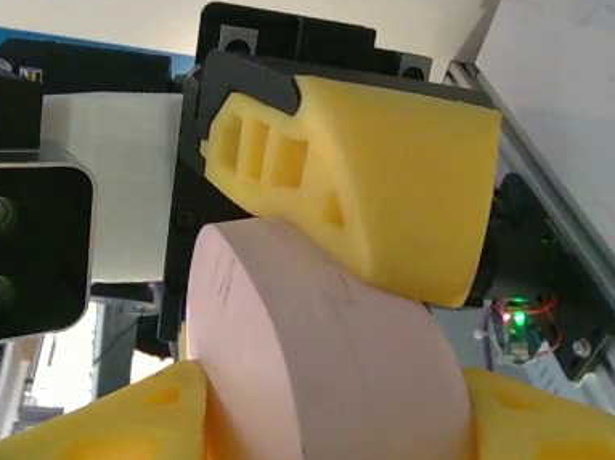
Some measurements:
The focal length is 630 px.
Query: Check whether the distance from the camera to the surface at (68, 284) is below 40 cm.
Result: yes
Query: Is the distance from the camera to the surface at (339, 306) greater than the distance to the surface at (57, 282)?
Result: no
Query: So how far away from us is the surface at (103, 135) in this picture? Round it. Answer in a sentence.
Result: The surface at (103, 135) sits 16 cm from the camera.
Query: closest to cam between the surface at (545, 363) and the surface at (154, 177)? Answer in a sentence.
Result: Measured from the camera, the closer of the surface at (545, 363) and the surface at (154, 177) is the surface at (154, 177).
Query: How far is the surface at (84, 181) from me, looking through this camera? Round it. Answer in a sentence.
Result: The z-distance from the camera to the surface at (84, 181) is 14 cm.
